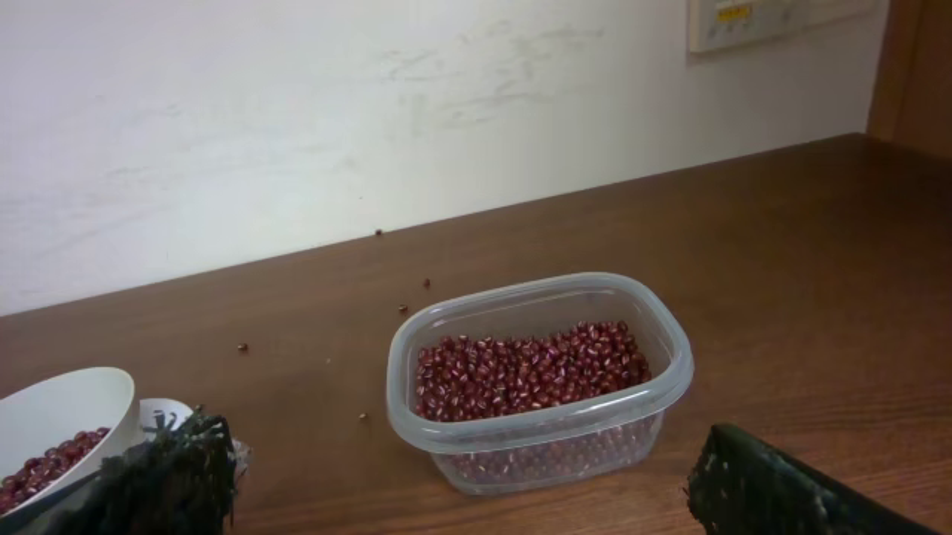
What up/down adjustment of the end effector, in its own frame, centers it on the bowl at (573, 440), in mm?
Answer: down 110 millimeters
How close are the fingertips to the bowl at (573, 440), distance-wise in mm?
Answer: 166 millimeters
